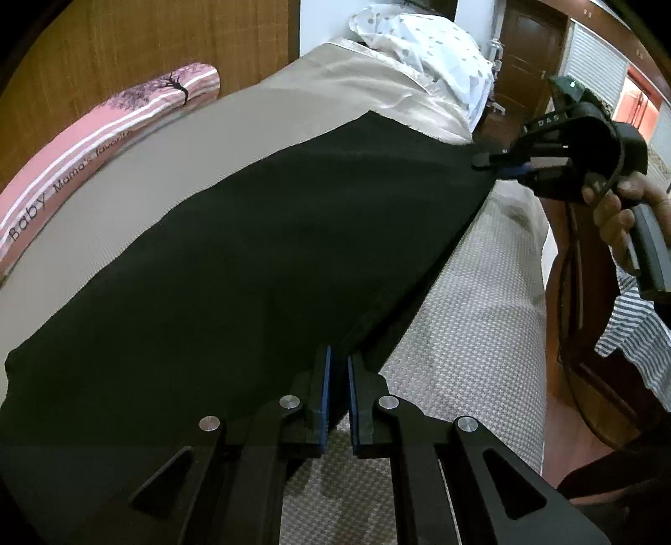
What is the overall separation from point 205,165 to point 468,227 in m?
0.272

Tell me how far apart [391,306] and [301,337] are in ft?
0.181

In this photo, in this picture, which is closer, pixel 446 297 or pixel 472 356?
pixel 472 356

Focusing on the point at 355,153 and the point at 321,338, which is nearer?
the point at 321,338

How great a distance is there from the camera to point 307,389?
0.087m

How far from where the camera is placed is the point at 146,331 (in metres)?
0.130

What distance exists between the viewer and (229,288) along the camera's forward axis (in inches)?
5.92

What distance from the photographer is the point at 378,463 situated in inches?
4.04

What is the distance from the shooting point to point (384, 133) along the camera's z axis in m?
0.287

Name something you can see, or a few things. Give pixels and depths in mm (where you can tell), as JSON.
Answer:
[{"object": "pink bolster", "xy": [101, 134]}, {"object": "black pants", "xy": [260, 260], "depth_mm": 163}, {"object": "beige bed cover", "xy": [474, 336], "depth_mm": 142}]

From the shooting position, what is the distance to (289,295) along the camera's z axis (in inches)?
5.91

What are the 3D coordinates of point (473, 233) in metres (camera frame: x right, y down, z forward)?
(0.113, -0.042, 0.190)

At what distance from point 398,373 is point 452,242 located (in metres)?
0.110

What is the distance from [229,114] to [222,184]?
0.240m

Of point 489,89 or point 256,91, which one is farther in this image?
point 489,89

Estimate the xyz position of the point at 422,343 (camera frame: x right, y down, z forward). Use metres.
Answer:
(0.049, 0.033, 0.139)

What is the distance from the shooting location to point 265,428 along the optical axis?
0.214ft

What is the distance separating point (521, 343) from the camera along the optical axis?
0.138 meters
